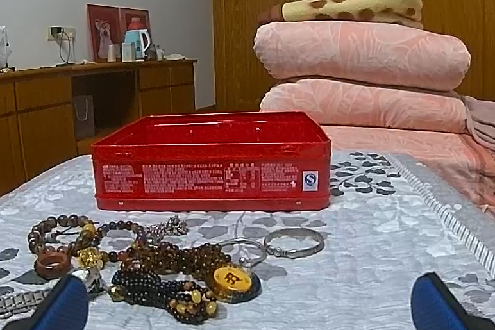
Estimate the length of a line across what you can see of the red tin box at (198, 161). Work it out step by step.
Actual span ≈ 23.9 cm
Endpoints: (92, 161), (330, 161)
Span in the image = 330 - 92 = 238 px
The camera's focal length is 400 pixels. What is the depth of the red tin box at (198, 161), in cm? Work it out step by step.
Distance from the camera = focal length · actual span / span in the image = 400 · 23.9 / 238 = 40.2 cm
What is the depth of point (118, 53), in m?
2.415
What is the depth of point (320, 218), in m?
0.369
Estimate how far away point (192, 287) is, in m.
0.223
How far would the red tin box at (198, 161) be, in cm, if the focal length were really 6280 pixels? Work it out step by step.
Distance from the camera = focal length · actual span / span in the image = 6280 · 23.9 / 238 = 630.6 cm
